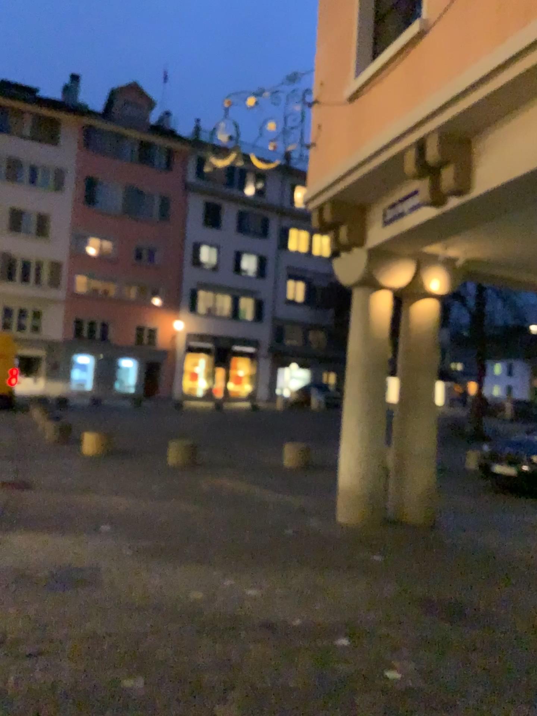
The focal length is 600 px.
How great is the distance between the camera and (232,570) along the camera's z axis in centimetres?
447

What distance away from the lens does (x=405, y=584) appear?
431 cm

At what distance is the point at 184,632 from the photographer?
329 cm

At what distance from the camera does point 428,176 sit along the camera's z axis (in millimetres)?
4984

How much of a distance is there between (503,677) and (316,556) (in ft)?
6.72

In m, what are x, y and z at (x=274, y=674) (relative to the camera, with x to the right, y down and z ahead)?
(0.03, 1.55, 2.89)

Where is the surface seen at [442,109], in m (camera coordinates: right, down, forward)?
(1.31, -1.81, 4.53)

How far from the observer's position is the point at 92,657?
2932 mm

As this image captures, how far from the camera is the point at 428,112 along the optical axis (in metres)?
4.74

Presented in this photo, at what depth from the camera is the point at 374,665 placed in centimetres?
303

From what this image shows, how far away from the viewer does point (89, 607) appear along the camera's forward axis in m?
3.59

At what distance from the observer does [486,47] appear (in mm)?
4117

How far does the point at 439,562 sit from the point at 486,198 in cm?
289

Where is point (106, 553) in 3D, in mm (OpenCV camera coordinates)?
(-1272, 1607, 4770)
